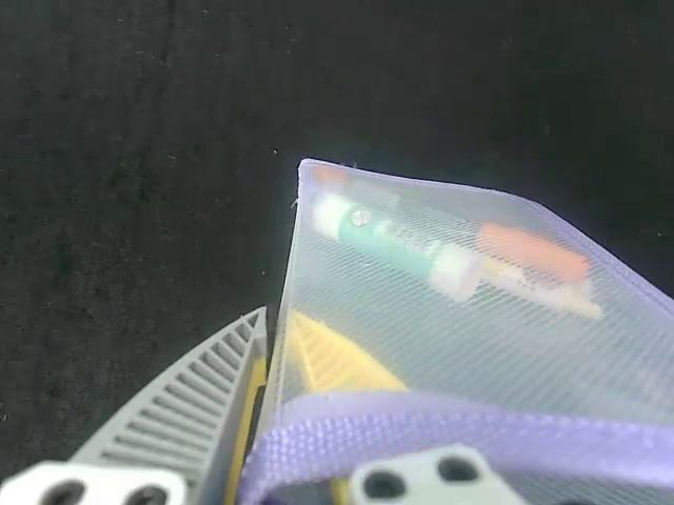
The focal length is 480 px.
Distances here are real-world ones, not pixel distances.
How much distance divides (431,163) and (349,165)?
0.046 metres

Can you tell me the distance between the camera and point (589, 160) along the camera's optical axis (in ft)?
0.899

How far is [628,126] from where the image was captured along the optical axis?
27.4 cm

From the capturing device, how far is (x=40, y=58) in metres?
0.247

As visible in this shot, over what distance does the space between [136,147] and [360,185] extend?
0.120 m

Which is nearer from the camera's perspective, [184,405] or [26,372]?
[184,405]

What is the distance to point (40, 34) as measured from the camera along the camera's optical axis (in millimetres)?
246

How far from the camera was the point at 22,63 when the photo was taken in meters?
0.247

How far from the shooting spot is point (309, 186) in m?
0.250

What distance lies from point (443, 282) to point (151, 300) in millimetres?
156

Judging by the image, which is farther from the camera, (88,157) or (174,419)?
(88,157)

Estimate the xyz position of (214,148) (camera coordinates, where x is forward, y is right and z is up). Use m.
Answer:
(0.257, -0.060, 0.052)

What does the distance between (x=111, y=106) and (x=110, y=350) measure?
130mm

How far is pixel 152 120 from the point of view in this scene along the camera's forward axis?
0.832 ft

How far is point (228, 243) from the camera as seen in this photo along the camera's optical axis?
261 mm

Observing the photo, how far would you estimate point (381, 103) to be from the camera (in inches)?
10.30

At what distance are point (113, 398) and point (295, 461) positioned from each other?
21.6 centimetres

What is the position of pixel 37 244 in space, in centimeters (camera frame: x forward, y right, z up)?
(25.4, -15.2, 0.1)

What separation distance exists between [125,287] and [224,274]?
0.174ft

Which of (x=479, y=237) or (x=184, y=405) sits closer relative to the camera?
(x=184, y=405)

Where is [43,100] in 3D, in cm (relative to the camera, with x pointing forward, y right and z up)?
(24.9, -14.6, 7.5)
